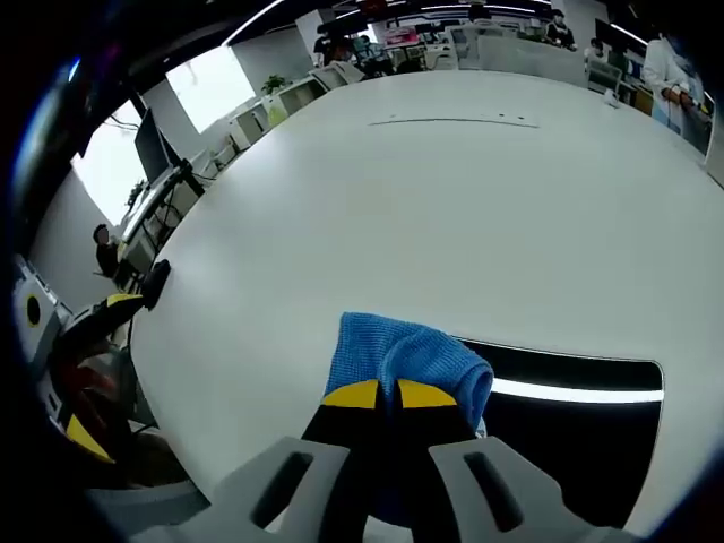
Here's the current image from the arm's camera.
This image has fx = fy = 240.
- Q: distance between the cloth near <407, 360> and point <284, 234>?
a. 144 millimetres b. 207 millimetres c. 296 millimetres d. 424 millimetres
- b. 207 millimetres
- Could you tell me how far apart point <566, 295> and point <194, 182> really are?
a. 1032 millimetres b. 1510 millimetres
- a. 1032 millimetres
- Looking at this photo, what's the depth of the cloth near <407, 360>?
a. 110 millimetres b. 66 millimetres c. 181 millimetres d. 40 millimetres
- a. 110 millimetres
- distance from camera to point <474, 387>?
a. 28 millimetres b. 43 millimetres c. 65 millimetres d. 98 millimetres
- d. 98 millimetres
- Point <425, 406> is how far from the camera?
a. 84 millimetres b. 151 millimetres c. 46 millimetres
- a. 84 millimetres
